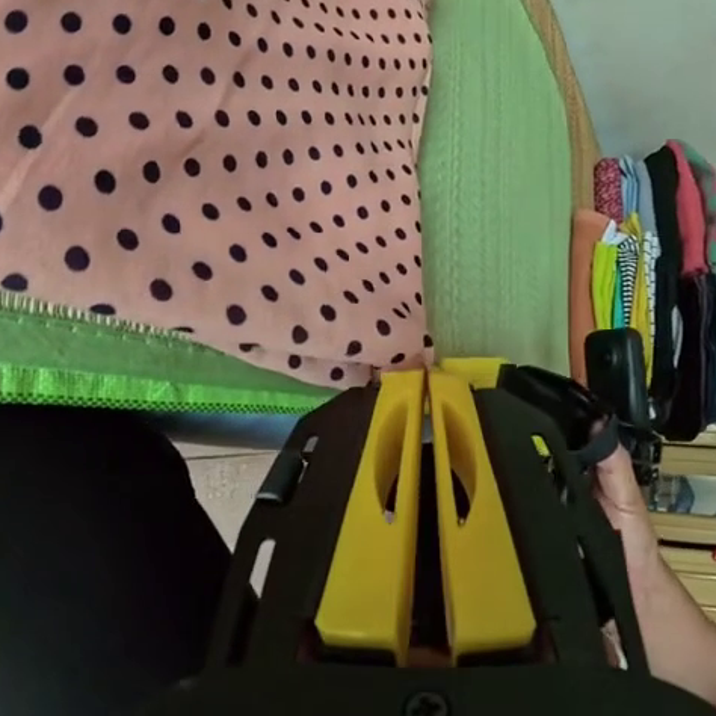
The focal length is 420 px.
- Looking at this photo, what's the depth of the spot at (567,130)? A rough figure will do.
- 821 mm
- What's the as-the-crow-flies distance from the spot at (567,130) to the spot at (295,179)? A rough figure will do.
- 917 mm
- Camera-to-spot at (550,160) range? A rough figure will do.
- 672 mm
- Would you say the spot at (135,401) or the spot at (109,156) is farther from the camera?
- the spot at (135,401)
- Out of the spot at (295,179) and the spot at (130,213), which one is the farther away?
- the spot at (295,179)
